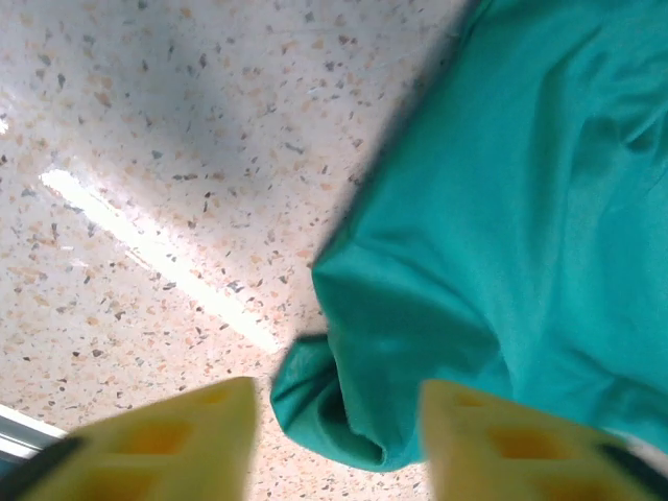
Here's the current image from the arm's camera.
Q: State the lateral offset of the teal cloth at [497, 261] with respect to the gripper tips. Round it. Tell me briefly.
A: 6 centimeters to the right.
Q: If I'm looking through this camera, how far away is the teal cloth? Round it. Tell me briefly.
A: I'd say 16 centimeters.
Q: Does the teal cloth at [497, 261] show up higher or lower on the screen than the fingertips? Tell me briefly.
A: The teal cloth at [497, 261] is higher in the photo.
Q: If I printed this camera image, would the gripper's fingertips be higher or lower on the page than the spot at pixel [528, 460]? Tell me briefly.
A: The gripper's fingertips are higher in the camera image.
